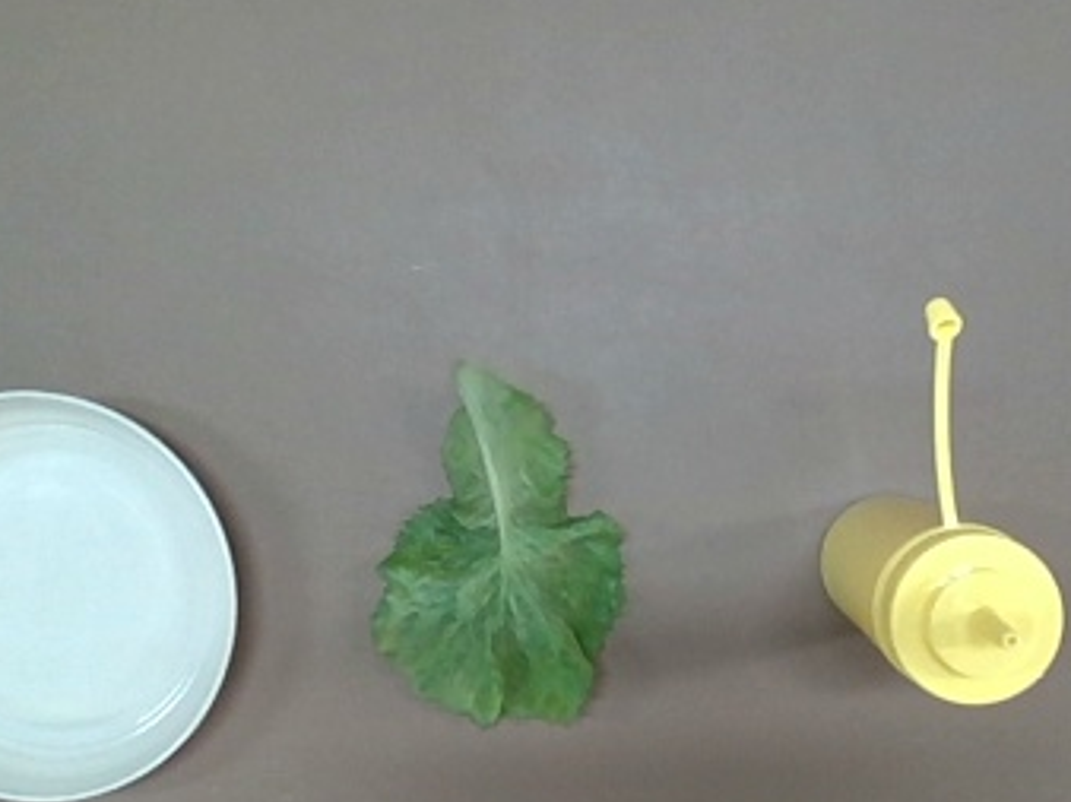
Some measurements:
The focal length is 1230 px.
check: width of the lettuce leaf at (505, 588) < 200 millimeters?
A) Yes B) No
A

What's the straight distance from the lettuce leaf at (505, 588) over to the cream-white plate at (33, 562)?
A) 388 millimeters B) 235 millimeters C) 86 millimeters D) 142 millimeters
B

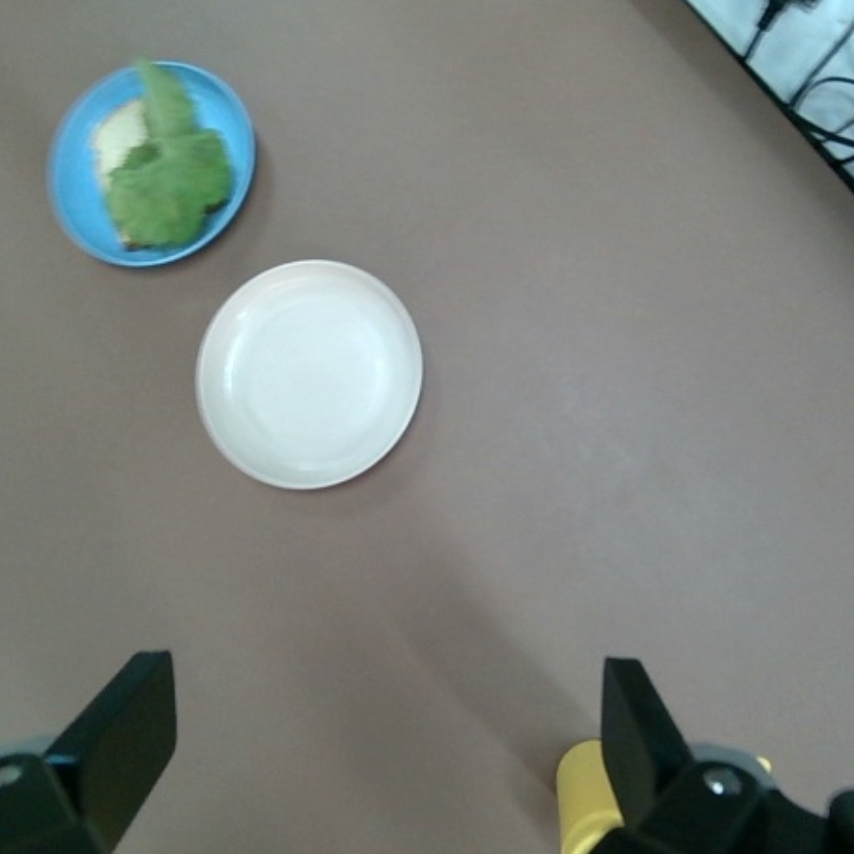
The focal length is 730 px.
What's the straight distance from the cream-white plate at (311, 354) over to the blue plate at (76, 198)?
A) 279 millimeters B) 173 millimeters
A

